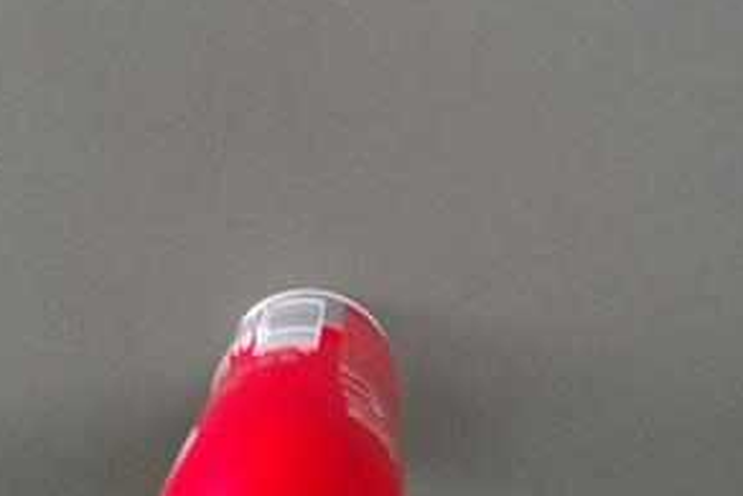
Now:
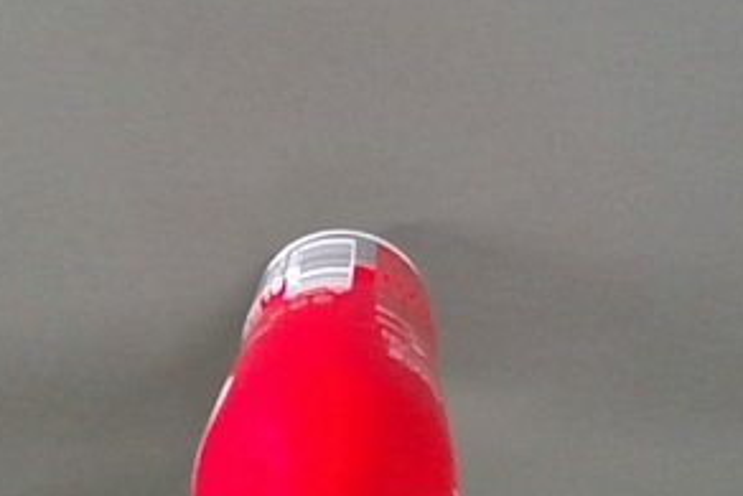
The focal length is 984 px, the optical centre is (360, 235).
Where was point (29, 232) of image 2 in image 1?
out of view
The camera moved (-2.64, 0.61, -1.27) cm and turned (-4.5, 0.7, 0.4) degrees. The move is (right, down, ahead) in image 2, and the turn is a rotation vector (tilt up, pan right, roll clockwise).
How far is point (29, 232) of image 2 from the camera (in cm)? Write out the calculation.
In image 1: out of view, so can't triangulate
Depth by eye ≈ 31.2 cm
